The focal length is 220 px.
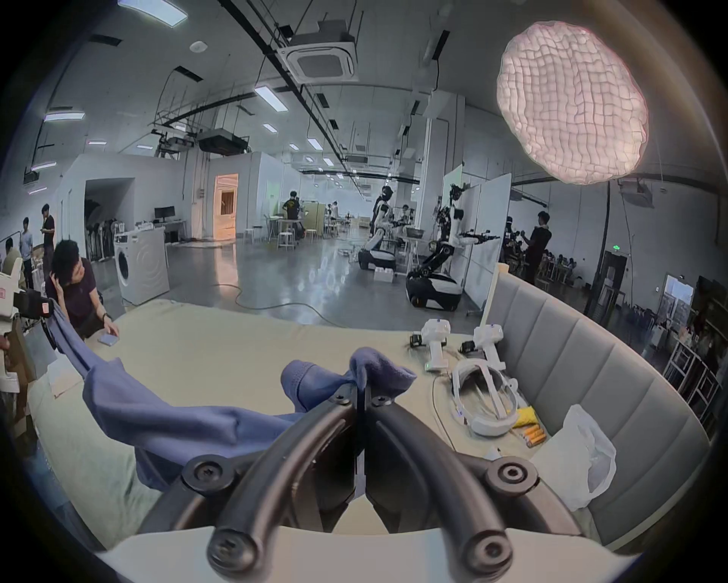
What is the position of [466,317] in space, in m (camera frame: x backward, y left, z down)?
(-2.399, -1.226, 0.308)

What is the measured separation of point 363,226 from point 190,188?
5836 mm

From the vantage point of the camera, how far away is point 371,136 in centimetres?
614.6

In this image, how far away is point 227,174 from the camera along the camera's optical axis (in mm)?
5407

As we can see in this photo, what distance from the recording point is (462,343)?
861 mm

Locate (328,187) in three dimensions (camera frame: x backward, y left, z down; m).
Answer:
(-6.375, 1.155, -3.371)

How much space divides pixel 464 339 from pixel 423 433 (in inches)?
40.68

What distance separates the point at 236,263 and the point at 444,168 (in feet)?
18.111

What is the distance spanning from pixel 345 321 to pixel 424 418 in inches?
61.97

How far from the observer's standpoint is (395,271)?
391.5cm

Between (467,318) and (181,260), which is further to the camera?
(181,260)

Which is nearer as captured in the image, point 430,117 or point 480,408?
point 480,408

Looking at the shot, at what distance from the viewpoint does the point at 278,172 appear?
6217 mm

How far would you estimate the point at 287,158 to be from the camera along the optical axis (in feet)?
20.537

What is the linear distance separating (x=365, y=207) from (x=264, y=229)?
10.891 feet

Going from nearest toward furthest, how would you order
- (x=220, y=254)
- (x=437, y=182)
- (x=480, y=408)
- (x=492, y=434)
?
(x=492, y=434), (x=480, y=408), (x=220, y=254), (x=437, y=182)

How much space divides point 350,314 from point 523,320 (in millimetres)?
1721

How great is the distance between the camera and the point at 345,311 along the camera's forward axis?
2.310 metres

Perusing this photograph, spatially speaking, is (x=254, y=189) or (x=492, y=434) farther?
(x=254, y=189)

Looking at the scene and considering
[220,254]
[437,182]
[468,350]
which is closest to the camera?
[468,350]

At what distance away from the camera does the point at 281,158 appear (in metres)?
6.217

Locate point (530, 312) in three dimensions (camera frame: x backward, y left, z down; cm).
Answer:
(-63.7, -60.9, 7.6)

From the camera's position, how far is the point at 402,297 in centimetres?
284.3
